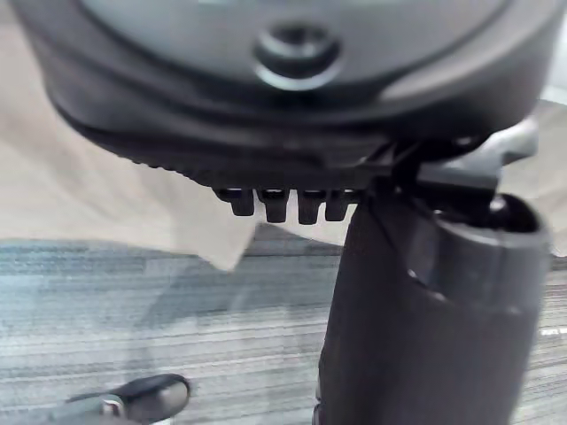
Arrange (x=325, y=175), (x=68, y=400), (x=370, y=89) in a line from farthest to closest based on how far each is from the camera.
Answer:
(x=68, y=400) → (x=325, y=175) → (x=370, y=89)

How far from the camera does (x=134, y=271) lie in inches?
22.27

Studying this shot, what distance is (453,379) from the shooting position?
0.180ft

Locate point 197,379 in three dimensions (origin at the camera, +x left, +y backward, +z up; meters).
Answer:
(0.202, -0.544, -0.315)

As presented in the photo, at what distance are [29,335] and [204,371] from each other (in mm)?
341

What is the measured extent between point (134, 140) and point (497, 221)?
0.250 feet

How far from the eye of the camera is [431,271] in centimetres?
5.0

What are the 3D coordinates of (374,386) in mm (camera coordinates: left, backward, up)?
(-19, -63, -38)

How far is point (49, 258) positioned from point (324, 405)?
0.688 metres

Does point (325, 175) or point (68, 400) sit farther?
point (68, 400)

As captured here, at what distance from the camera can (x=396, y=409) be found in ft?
0.207

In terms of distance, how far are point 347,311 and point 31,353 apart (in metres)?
0.705

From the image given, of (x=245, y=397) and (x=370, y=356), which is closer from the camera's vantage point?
(x=370, y=356)

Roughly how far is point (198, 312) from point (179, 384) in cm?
13.6

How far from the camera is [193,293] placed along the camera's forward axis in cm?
58.2

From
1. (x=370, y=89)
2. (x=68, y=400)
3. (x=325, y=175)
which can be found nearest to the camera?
(x=370, y=89)

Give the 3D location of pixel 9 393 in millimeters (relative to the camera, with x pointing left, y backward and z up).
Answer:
(535, -469, -312)

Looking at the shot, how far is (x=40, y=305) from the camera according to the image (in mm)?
515

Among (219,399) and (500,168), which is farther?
(219,399)

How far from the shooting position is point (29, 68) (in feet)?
0.401

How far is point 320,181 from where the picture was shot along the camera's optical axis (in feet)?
0.234

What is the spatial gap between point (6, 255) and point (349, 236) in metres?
0.755

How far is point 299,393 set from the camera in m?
0.572
